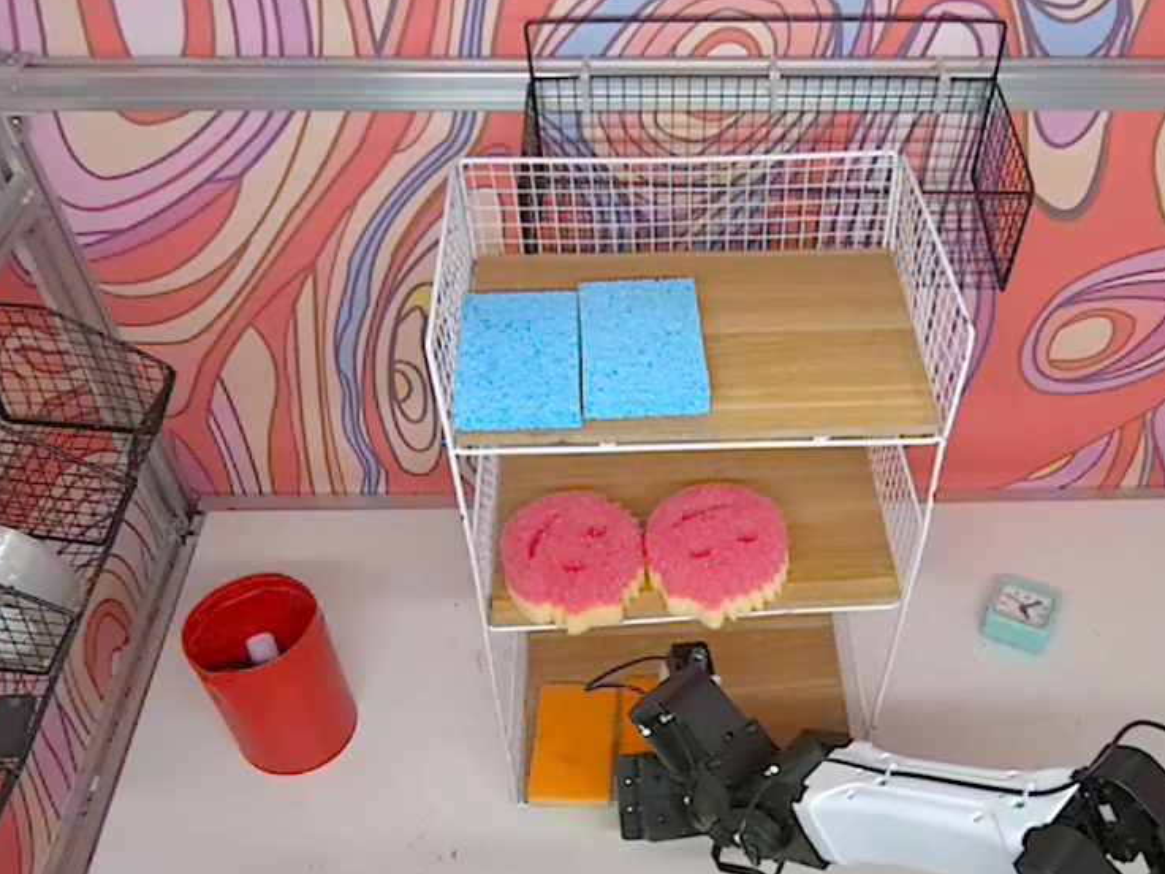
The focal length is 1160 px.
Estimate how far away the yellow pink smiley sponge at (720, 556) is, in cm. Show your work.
True span ≈ 10.3 cm
Endpoints: (646, 556), (795, 556)
Span in pixels = 795 - 646 = 149 px
Depth = focal length * true span / span in pixels = 1160 * 10.3 / 149 = 80.2 cm
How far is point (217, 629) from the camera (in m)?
0.964
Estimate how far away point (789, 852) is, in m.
0.736
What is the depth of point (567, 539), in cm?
81.2
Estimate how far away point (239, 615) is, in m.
0.967
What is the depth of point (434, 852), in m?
0.966
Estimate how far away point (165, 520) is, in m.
1.245
